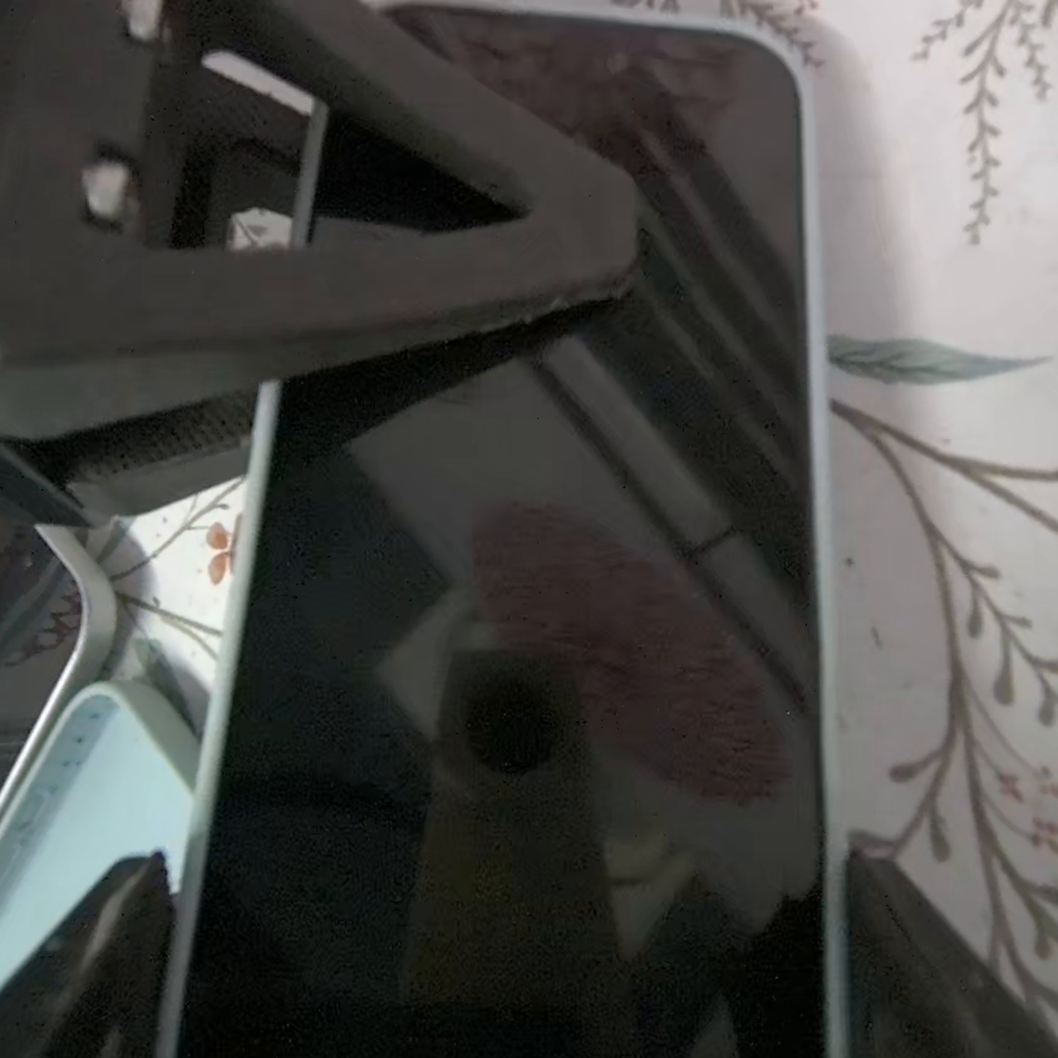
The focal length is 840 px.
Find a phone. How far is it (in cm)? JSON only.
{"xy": [507, 954], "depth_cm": 8.6}
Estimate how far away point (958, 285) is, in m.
0.122
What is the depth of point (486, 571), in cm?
10.0
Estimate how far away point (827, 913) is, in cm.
8.9
